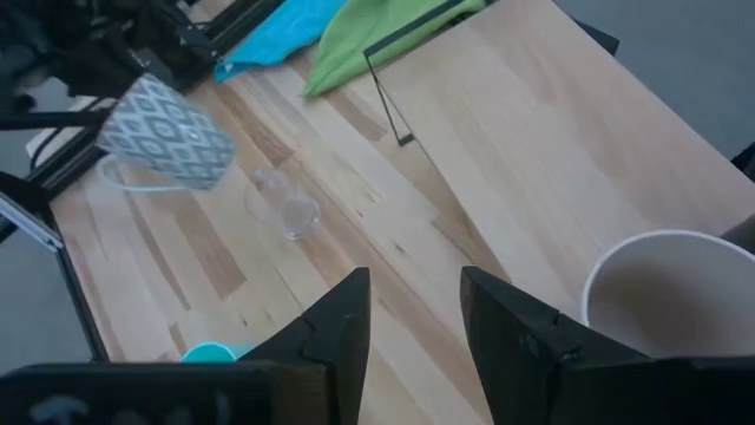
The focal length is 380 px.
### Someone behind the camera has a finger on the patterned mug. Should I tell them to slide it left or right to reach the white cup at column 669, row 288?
right

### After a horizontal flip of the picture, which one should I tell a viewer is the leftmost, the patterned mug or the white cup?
the white cup

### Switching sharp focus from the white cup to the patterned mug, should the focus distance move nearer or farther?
farther

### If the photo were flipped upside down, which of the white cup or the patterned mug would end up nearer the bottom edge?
the patterned mug

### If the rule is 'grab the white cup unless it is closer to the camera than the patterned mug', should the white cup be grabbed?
no

